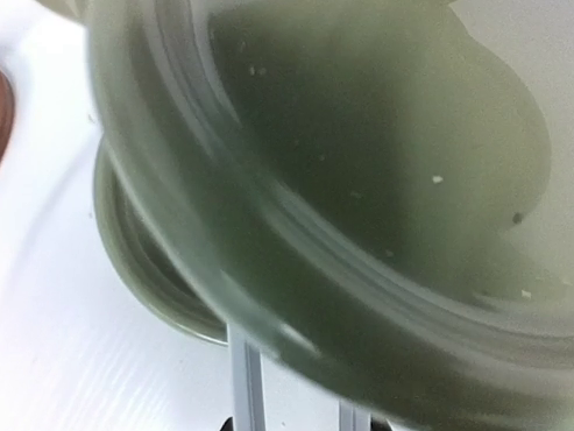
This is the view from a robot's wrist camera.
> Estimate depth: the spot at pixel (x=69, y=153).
189 mm
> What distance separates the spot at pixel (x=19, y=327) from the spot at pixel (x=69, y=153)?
94 mm
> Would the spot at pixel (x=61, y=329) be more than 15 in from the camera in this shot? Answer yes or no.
no
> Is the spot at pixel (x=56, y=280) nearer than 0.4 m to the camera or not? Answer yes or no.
yes
